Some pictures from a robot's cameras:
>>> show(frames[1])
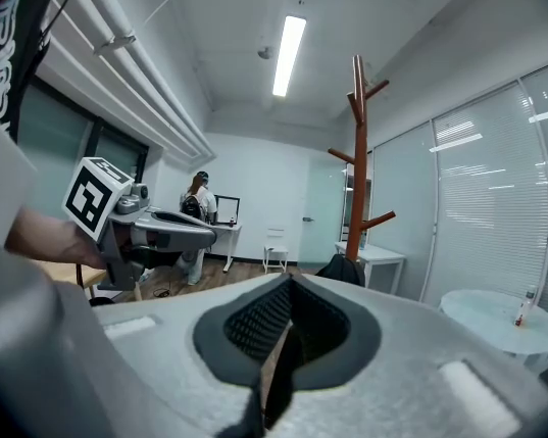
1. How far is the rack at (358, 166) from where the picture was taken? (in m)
0.35 m
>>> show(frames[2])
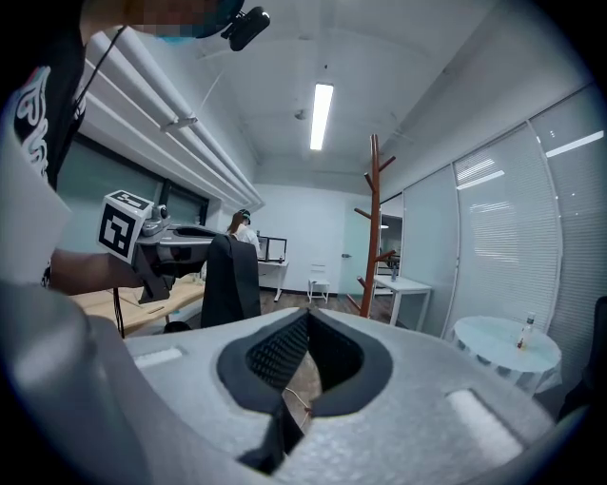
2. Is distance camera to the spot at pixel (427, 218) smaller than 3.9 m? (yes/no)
Yes
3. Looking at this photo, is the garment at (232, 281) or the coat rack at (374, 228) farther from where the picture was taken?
The coat rack
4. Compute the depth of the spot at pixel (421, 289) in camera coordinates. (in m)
1.50 m
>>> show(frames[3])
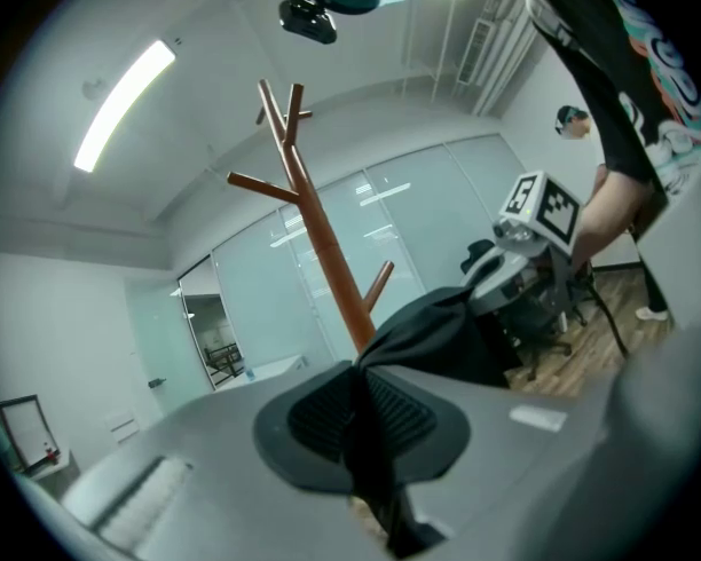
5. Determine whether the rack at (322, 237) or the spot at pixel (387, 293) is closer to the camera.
The rack at (322, 237)
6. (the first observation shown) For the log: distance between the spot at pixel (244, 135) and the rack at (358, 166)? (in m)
3.15 m
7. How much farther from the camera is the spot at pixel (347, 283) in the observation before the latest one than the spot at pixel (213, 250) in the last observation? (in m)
1.26 m
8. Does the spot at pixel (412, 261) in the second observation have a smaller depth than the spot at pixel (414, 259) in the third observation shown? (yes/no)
No
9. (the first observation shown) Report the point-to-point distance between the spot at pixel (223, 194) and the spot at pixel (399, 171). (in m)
3.04 m
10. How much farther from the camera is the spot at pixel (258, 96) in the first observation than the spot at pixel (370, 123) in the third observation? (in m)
0.76 m
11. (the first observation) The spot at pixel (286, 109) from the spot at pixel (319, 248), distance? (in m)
3.17 m
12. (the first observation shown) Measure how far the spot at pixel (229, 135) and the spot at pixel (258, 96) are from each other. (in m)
1.01 m
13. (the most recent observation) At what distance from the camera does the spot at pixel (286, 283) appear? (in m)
1.83 m
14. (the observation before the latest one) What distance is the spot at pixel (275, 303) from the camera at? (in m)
2.64 m
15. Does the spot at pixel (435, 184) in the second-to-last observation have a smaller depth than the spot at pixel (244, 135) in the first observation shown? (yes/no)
Yes
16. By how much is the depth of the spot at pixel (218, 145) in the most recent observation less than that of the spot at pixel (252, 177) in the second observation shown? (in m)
1.76 m
